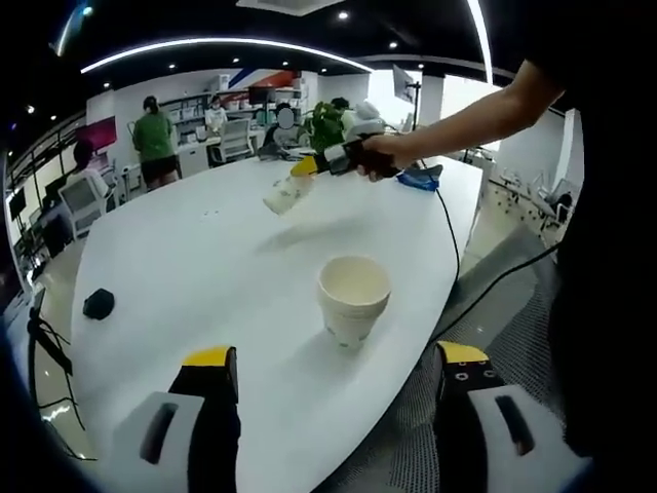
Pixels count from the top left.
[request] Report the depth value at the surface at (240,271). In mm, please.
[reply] About 366 mm
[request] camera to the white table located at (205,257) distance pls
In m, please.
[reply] About 0.391 m
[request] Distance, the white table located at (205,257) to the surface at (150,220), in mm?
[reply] About 378 mm
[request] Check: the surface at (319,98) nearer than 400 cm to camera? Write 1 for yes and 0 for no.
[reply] 0
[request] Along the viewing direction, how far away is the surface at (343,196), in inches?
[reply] About 26.2 in
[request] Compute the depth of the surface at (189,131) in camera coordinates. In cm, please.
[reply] About 370.9 cm
